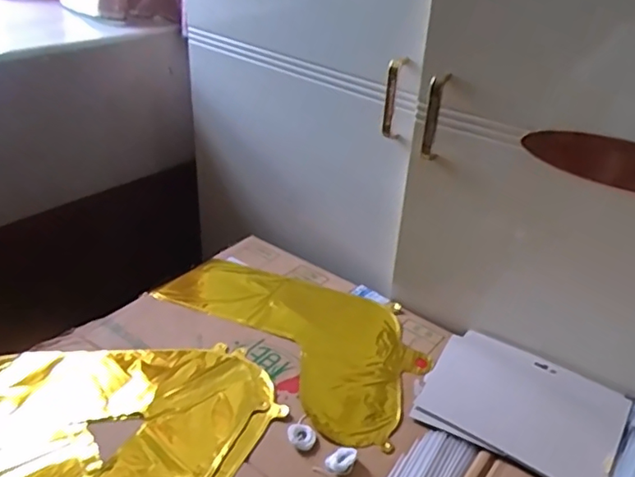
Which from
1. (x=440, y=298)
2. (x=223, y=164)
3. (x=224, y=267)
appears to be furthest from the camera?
(x=223, y=164)

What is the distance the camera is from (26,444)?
58.7 cm

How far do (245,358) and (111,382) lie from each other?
0.513 feet

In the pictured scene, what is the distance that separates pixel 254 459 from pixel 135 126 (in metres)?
1.122

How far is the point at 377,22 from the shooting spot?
62.37 inches

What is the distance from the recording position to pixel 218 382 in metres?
0.672

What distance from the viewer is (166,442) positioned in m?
0.600

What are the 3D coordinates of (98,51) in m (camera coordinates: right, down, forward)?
(-0.425, -0.364, 1.122)

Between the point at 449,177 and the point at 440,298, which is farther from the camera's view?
the point at 440,298

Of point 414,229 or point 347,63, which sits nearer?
point 414,229

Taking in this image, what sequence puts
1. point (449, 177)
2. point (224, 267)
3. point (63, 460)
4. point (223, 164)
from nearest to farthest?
1. point (63, 460)
2. point (449, 177)
3. point (224, 267)
4. point (223, 164)

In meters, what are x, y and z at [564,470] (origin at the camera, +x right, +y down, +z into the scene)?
(0.255, 0.239, 0.594)

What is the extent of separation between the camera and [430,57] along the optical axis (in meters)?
0.654

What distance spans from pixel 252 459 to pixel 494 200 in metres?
0.412

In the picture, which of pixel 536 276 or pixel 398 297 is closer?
pixel 536 276

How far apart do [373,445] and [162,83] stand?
1.074 m

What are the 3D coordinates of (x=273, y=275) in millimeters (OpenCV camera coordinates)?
(-67, 56, 891)

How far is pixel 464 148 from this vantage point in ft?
2.259

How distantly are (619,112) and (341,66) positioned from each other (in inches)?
41.31

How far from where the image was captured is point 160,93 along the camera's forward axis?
1432 mm

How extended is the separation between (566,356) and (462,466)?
9.03 inches

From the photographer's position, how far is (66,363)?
0.686 meters

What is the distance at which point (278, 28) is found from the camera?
145.8 centimetres
